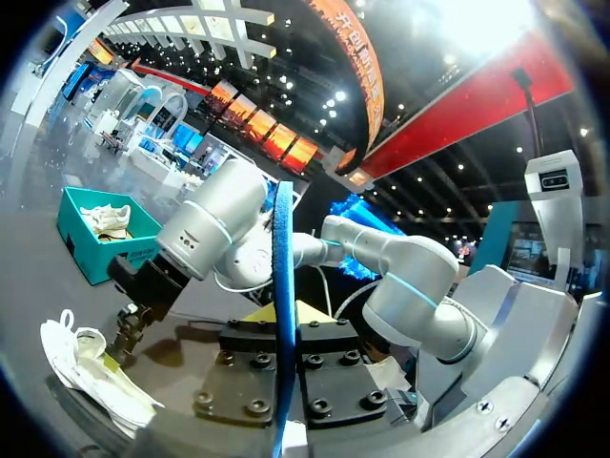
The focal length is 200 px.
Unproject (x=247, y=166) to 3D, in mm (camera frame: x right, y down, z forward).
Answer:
(-78, -94, 293)

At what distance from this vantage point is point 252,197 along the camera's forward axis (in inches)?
11.36

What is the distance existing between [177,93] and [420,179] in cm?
772.5

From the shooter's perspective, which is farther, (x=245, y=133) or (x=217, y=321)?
(x=245, y=133)

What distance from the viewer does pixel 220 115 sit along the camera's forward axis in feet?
20.269

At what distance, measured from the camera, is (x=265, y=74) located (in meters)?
5.104

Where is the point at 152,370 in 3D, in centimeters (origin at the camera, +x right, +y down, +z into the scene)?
(-31.9, 31.3, 27.0)

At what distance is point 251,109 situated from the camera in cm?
637.7

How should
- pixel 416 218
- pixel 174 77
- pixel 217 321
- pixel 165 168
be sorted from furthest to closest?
pixel 416 218, pixel 174 77, pixel 165 168, pixel 217 321

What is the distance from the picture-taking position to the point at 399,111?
13.159 feet

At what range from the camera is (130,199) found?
2.070 feet

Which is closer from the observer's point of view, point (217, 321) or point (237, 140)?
point (217, 321)

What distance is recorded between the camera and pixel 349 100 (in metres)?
4.594

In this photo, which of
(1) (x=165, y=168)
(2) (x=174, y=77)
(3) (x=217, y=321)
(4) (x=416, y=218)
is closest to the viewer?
(3) (x=217, y=321)

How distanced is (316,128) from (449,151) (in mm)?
4522

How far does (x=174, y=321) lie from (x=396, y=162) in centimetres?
600.4

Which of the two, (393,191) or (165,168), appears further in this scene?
(393,191)

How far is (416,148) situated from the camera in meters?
4.058

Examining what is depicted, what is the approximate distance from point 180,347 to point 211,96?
8.096 meters

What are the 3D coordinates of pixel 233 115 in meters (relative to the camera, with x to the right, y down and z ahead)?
(-2.373, -4.097, 6.301)

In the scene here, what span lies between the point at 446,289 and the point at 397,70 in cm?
482.3

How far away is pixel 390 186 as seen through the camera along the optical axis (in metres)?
6.858

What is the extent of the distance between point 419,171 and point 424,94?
2744mm
